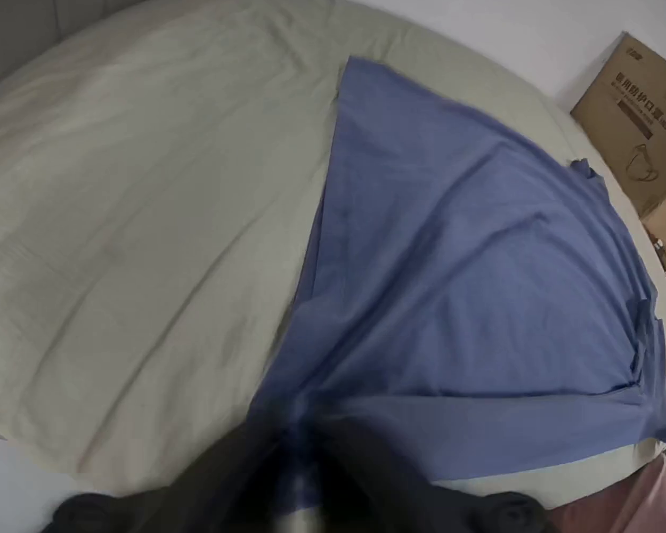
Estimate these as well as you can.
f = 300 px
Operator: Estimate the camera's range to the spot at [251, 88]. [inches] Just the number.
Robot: 10.8
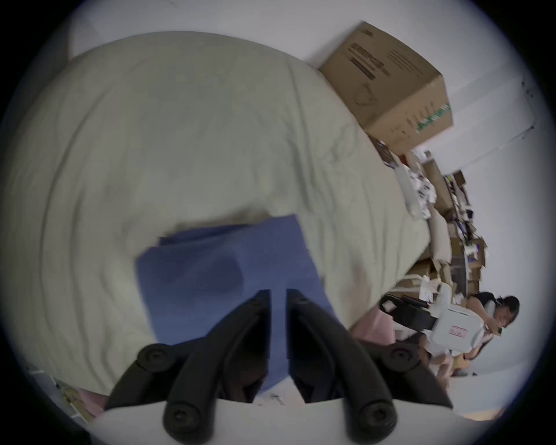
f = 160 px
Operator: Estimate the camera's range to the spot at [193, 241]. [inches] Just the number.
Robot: 6.7
